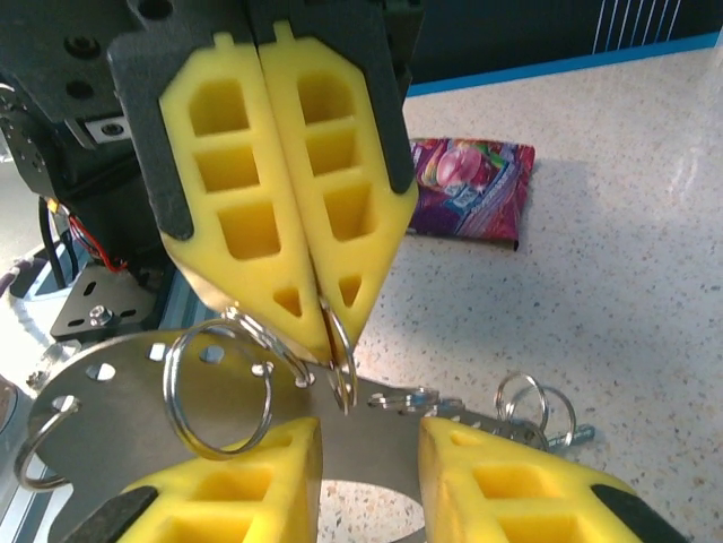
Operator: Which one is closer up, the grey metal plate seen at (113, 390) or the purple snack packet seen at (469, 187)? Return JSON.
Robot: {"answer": "grey metal plate"}
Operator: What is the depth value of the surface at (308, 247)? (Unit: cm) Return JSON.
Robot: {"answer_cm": 8.7}
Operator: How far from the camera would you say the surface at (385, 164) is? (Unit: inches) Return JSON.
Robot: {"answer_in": 3.5}
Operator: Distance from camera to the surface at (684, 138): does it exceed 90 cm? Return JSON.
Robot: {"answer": false}
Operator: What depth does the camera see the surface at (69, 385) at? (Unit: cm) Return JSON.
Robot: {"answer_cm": 8.5}
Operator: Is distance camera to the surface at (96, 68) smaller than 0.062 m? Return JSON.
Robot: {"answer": false}
